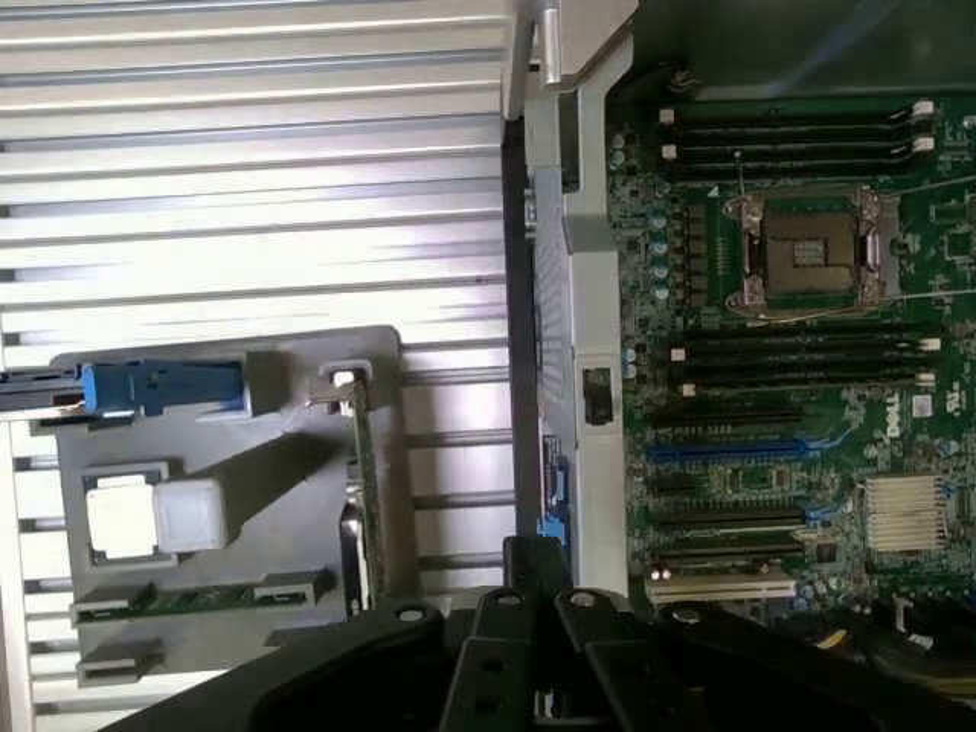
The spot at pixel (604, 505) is 17 cm above the table.
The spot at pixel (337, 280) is 0 cm above the table.
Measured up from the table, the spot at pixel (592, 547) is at 17 cm.
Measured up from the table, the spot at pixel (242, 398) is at 4 cm.
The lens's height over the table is 38 cm.
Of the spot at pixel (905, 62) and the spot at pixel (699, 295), the spot at pixel (699, 295) is lower.
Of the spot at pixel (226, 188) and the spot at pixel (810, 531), the spot at pixel (226, 188) is lower.
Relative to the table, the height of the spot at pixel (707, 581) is 3 cm.
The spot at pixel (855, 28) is 9 cm above the table.
